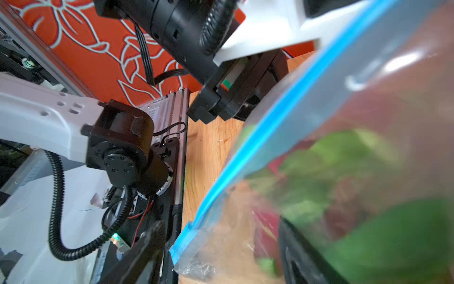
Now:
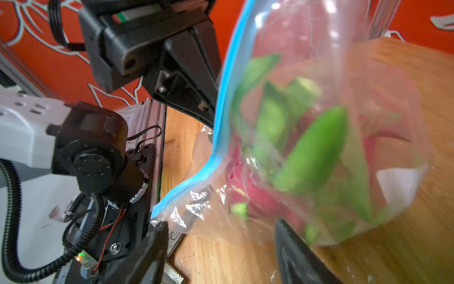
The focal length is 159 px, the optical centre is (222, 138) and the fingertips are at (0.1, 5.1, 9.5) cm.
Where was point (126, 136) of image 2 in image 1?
[151, 134]
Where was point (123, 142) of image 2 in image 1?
[147, 141]
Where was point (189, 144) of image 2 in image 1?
[210, 139]
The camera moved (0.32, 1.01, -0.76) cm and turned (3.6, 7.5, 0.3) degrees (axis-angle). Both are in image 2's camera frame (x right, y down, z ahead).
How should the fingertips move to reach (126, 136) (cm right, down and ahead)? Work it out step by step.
Same point in image 1: (151, 134)
Lens distortion: small
Corrected for the turn = (151, 134) rotated by (-3.6, -7.5, -0.3) degrees = (124, 145)
Disparity in y = 145 − 136 = 9 px, too small to triangulate
Depth by eye ≈ 23.0 cm
Right of the camera = (x − centre x) × depth ÷ focal length = (126 − 222) × 23.0 ÷ 159 = -13.9 cm
Down from the camera = (y − centre y) × depth ÷ focal length = (136 − 138) × 23.0 ÷ 159 = -0.3 cm
From the fingertips = (right, down, depth) − fingertips = (-13.9, -0.3, 23.0) − (0.1, 5.1, 9.5) = (-14.0, -5.4, 13.5) cm
Between the fingers? no
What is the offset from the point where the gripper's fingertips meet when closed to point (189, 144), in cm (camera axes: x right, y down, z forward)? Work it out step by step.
Same point in image 1: (210, 139)
Lens distortion: small
Corrected for the turn = (210, 139) rotated by (-3.6, -7.5, -0.3) degrees = (189, 149)
Disparity in y = 149 − 144 = 5 px, too small to triangulate
Depth by eye ≈ 34.4 cm
Right of the camera = (x − centre x) × depth ÷ focal length = (189 − 222) × 34.4 ÷ 159 = -7.1 cm
Down from the camera = (y − centre y) × depth ÷ focal length = (144 − 138) × 34.4 ÷ 159 = 1.3 cm
From the fingertips = (right, down, depth) − fingertips = (-7.1, 1.3, 34.4) − (0.1, 5.1, 9.5) = (-7.2, -3.8, 24.9) cm
Between the fingers? no
